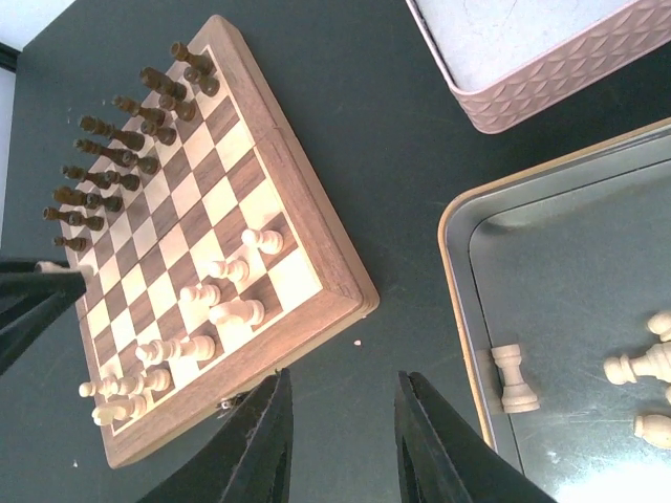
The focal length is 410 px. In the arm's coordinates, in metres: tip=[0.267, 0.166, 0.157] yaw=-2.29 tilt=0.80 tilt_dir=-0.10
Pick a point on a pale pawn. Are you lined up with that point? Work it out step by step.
Pale pawn: pixel (268, 241)
Going straight down, the gripper lands at: (456, 362)
Offset right in the image ≈ -0.124 m
Offset up in the image ≈ 0.069 m
Image right, in the arm's axes = (cos(yaw), sin(yaw)) = (cos(-2.29), sin(-2.29)) = (-0.659, -0.752)
Image up, in the arm's axes = (-sin(yaw), cos(yaw)) = (0.752, -0.659)
Move = offset right × image right + offset up × image up = -0.124 × (-0.659, -0.752) + 0.069 × (0.752, -0.659) = (0.134, 0.048) m
Target = tip + move = (0.267, 0.166) + (0.134, 0.048) = (0.401, 0.214) m
Length of the move = √(0.134² + 0.048²) = 0.142 m
Lined up (within 0.02 m)? 0.142 ≥ 0.02, so no
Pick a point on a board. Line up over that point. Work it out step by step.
Board: pixel (236, 172)
Going straight down, the gripper lands at: (456, 362)
Offset right in the image ≈ -0.165 m
Offset up in the image ≈ 0.128 m
Image right, in the arm's axes = (cos(yaw), sin(yaw)) = (cos(-2.29), sin(-2.29)) = (-0.659, -0.752)
Image up, in the arm's axes = (-sin(yaw), cos(yaw)) = (0.752, -0.659)
Move = offset right × image right + offset up × image up = -0.165 × (-0.659, -0.752) + 0.128 × (0.752, -0.659) = (0.205, 0.040) m
Target = tip + move = (0.267, 0.166) + (0.205, 0.040) = (0.472, 0.206) m
Length of the move = √(0.205² + 0.040²) = 0.209 m
Lined up before moving (within 0.02 m)? 0.209 ≥ 0.02, so no
